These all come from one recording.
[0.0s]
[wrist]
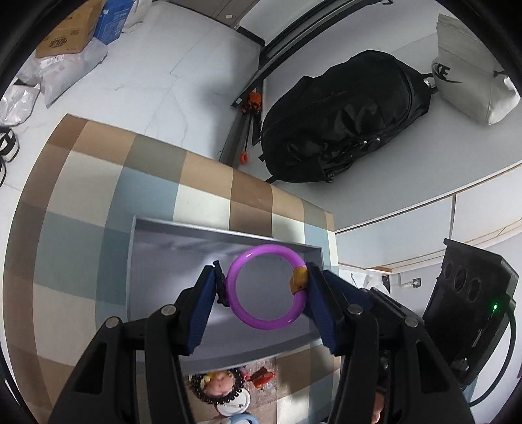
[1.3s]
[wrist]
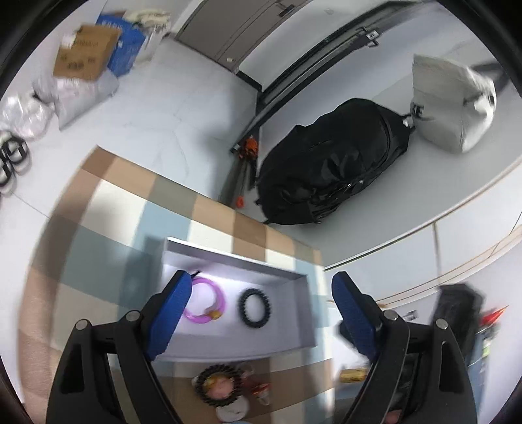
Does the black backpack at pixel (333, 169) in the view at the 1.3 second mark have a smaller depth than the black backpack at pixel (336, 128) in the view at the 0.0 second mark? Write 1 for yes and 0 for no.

0

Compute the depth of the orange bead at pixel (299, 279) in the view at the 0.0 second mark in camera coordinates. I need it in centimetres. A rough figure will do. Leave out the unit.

11

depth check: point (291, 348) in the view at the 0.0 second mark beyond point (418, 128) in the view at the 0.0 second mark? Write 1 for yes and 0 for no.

0

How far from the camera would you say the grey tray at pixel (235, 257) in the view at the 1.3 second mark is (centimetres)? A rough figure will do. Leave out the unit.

19

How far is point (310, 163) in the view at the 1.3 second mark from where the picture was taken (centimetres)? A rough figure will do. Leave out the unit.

46

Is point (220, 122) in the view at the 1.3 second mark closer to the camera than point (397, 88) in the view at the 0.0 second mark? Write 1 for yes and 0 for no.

0

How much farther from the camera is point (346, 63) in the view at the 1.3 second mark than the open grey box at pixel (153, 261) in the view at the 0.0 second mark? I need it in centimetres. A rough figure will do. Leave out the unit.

65

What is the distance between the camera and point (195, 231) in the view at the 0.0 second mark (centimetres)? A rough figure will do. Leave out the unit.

13

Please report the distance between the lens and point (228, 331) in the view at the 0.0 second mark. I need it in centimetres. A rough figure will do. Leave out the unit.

18

